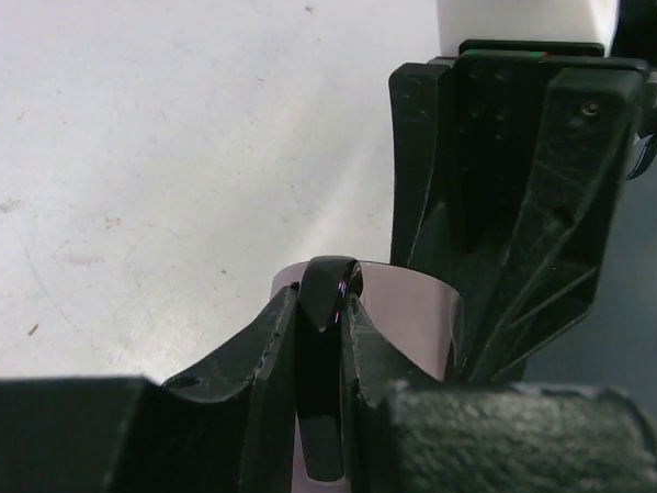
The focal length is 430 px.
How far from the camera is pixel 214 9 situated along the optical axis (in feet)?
1.85

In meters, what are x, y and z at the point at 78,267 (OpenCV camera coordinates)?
(-0.251, 0.021, 0.433)

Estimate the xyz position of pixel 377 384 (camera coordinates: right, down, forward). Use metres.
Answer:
(0.008, 0.023, 0.072)

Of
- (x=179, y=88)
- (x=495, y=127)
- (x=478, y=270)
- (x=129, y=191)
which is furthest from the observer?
(x=179, y=88)

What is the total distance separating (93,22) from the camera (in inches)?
20.18

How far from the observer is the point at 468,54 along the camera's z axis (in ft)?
0.51

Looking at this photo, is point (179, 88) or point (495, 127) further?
point (179, 88)

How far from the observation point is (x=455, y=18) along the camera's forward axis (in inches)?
6.49

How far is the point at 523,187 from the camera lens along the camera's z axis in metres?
0.17

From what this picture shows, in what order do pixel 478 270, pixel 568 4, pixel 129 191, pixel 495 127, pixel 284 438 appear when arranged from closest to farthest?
pixel 284 438 < pixel 568 4 < pixel 495 127 < pixel 478 270 < pixel 129 191

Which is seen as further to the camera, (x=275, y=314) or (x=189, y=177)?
(x=189, y=177)

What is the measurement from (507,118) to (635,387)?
1.968 feet

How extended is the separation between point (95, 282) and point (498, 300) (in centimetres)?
40.8

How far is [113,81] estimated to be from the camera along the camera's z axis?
498 mm

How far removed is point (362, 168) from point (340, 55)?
0.564 ft

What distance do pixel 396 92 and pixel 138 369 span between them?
0.38 metres

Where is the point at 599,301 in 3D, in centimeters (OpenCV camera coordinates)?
(38.4, 7.8, 60.0)

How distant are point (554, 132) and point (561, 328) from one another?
84 mm

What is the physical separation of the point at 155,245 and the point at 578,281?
407 millimetres

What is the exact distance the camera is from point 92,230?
1.463 ft

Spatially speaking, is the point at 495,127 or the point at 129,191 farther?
the point at 129,191

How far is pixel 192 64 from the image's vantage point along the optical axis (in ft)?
1.75

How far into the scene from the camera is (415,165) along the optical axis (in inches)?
6.67
